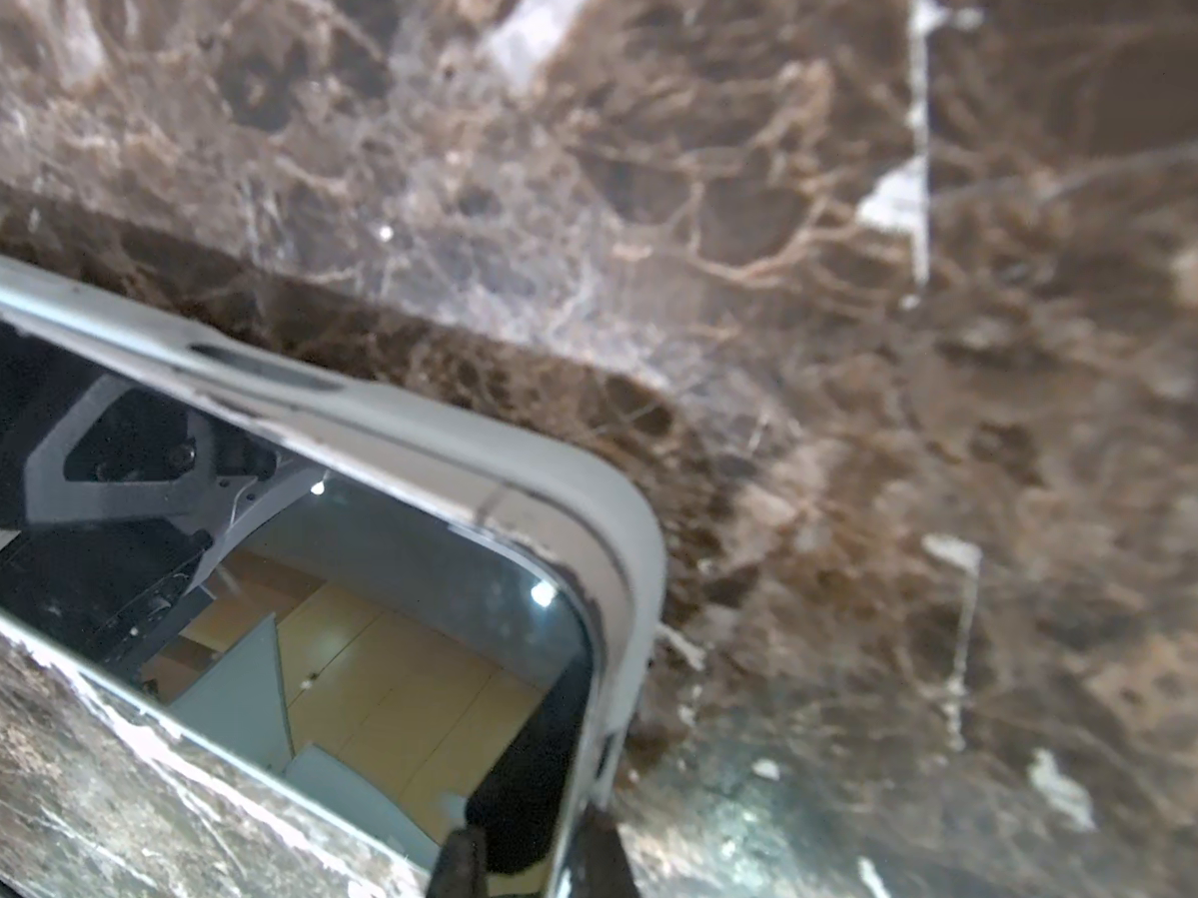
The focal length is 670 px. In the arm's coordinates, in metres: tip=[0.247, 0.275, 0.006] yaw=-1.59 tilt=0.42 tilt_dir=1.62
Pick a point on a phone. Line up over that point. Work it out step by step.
Phone: at (160, 492)
Going straight down, the gripper lands at: (522, 853)
Gap right in the picture ≈ -0.059 m
Gap up in the picture ≈ 0.039 m
Picture right, in the arm's axes = (cos(yaw), sin(yaw)) = (cos(-1.59), sin(-1.59)) = (-0.019, -1.000)
Picture up, in the arm's axes = (-sin(yaw), cos(yaw)) = (1.000, -0.019)
Move = gap right * picture right + gap up * picture up = -0.059 * (-0.019, -1.000) + 0.039 * (1.000, -0.019) = (0.040, 0.058) m
Target = tip + move = (0.247, 0.275) + (0.040, 0.058) = (0.287, 0.333) m
Length of the move = sqrt(0.040^2 + 0.058^2) = 0.070 m
Already lined up (within 0.02 m)? 0.070 >= 0.02, so no
